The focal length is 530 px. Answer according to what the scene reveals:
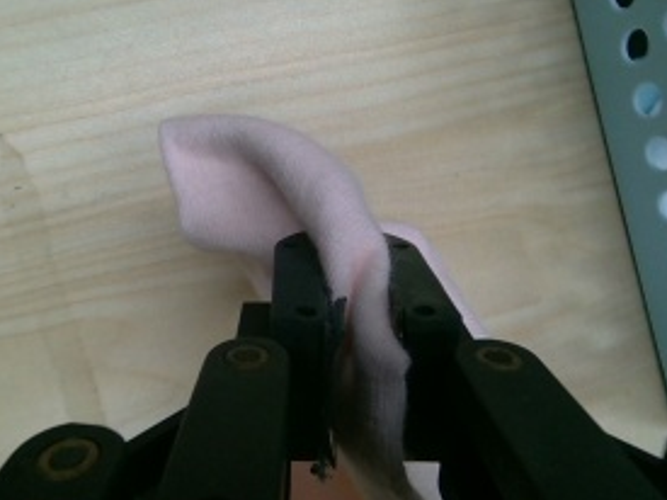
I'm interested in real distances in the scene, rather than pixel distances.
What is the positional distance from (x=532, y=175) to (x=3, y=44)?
0.16m

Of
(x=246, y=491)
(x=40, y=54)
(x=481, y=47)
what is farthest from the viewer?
(x=481, y=47)

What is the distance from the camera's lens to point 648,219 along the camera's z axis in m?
0.16

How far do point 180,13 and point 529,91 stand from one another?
0.11 m

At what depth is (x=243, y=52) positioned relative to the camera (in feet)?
0.50

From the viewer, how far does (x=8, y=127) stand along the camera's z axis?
0.14 meters

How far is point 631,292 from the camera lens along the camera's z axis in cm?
17.5

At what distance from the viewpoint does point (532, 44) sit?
16.8cm

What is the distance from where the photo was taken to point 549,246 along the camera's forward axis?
170mm

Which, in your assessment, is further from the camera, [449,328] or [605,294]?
[605,294]

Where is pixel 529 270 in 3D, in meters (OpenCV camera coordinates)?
(0.061, 0.006, 0.169)

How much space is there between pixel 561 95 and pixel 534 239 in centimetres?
4.6

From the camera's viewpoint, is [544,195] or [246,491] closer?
[246,491]

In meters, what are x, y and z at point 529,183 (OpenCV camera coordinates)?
(0.061, -0.021, 0.168)

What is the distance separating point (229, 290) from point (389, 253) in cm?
6.8

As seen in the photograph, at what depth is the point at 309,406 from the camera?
8.0 centimetres

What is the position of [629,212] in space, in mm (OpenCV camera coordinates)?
(90, -12, 167)

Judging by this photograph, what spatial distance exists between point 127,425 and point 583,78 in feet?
0.57

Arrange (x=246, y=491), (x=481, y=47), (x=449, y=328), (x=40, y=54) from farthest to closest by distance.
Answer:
(x=481, y=47) > (x=40, y=54) > (x=449, y=328) > (x=246, y=491)

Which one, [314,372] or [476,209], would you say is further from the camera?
[476,209]

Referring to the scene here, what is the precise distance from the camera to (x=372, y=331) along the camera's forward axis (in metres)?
0.08

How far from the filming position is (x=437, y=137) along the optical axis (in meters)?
0.16
